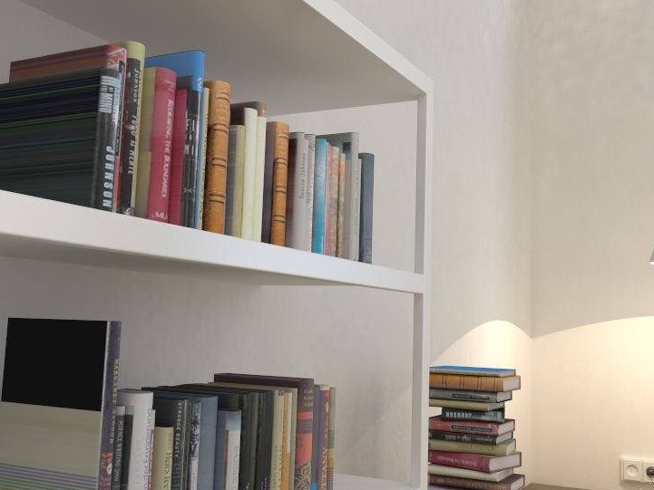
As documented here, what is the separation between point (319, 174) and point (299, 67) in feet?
1.02

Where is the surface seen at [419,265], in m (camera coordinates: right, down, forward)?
(0.21, 0.05, 1.82)

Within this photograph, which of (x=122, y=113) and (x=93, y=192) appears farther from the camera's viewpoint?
(x=122, y=113)

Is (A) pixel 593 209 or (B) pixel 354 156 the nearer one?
(B) pixel 354 156

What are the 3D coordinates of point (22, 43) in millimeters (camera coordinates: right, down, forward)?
(-531, -351, 1393)

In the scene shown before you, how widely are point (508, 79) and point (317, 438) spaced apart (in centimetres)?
316

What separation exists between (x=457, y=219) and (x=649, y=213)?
4.73 feet

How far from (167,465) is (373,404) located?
1591mm

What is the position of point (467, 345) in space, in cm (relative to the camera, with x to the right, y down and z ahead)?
(61, 44, 352)

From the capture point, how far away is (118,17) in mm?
1450

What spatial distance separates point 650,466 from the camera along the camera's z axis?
163 inches

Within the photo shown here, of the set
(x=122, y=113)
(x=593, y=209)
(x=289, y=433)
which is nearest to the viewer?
(x=122, y=113)

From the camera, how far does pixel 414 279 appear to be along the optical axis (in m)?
1.76

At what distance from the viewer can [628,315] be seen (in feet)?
14.1

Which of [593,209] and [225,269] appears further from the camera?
[593,209]

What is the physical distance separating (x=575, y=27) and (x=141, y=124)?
13.1ft

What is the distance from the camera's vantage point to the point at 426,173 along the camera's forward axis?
1842mm

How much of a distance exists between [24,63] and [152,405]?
51 cm

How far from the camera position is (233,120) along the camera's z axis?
132 cm

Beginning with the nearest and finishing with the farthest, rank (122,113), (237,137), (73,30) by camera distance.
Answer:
(122,113) → (237,137) → (73,30)

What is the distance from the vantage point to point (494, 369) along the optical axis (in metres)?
2.46

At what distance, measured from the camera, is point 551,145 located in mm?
4575

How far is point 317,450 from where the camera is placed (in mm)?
1487
